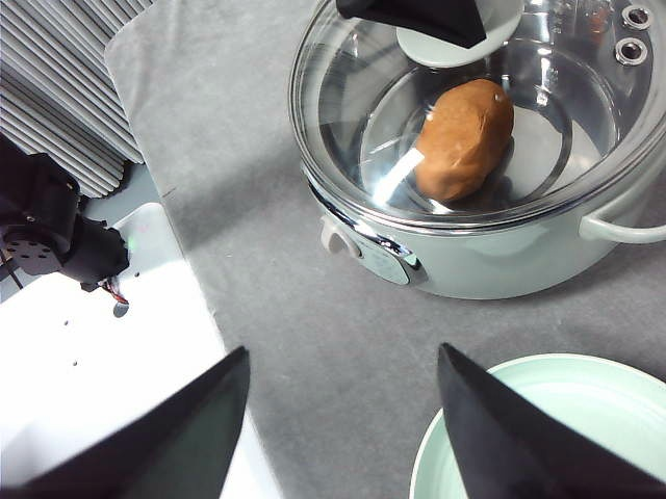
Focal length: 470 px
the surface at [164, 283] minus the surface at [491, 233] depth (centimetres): 22.8
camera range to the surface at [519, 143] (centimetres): 37.4
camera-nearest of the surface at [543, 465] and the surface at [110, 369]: surface at [543, 465]
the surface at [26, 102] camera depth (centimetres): 132.9
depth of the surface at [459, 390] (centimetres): 10.3
